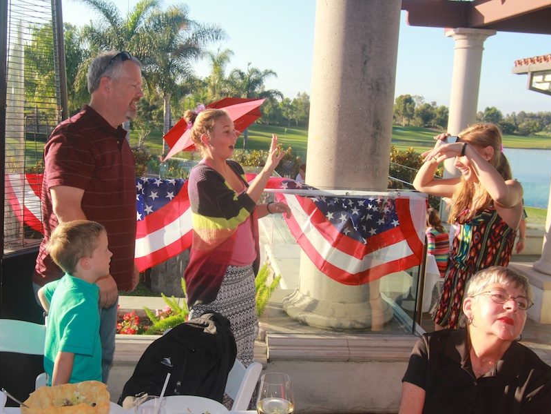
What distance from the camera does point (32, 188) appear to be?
3.71 metres

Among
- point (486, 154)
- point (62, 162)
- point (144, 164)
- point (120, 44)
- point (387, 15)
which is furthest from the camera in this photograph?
point (120, 44)

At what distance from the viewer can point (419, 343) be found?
2.06 m

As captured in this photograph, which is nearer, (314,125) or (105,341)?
(105,341)

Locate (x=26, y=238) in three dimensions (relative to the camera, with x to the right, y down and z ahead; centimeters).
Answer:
(-156, 20, 321)

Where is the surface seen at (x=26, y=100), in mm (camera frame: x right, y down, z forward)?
(-1539, -658, 3159)

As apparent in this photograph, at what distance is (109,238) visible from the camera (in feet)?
8.13

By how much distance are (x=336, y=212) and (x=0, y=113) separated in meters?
2.01

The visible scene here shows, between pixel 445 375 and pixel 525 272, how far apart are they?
4281 millimetres

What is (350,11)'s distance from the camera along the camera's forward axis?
3419 millimetres

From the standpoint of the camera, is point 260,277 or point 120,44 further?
point 120,44

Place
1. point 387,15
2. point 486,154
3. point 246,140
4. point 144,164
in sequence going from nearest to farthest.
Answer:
1. point 486,154
2. point 387,15
3. point 144,164
4. point 246,140

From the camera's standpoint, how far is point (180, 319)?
372 centimetres

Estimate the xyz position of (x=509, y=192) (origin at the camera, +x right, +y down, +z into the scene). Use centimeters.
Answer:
(122, -8, 275)

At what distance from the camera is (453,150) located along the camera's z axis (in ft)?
9.25

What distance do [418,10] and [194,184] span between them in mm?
7342

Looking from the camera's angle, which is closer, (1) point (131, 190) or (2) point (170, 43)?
(1) point (131, 190)

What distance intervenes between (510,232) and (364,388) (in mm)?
1405

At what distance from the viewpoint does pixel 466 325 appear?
2.08 meters

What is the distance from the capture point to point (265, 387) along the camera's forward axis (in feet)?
5.14

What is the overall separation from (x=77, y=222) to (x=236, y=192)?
997 millimetres

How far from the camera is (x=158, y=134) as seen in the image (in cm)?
5565

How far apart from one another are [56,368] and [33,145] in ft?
5.82
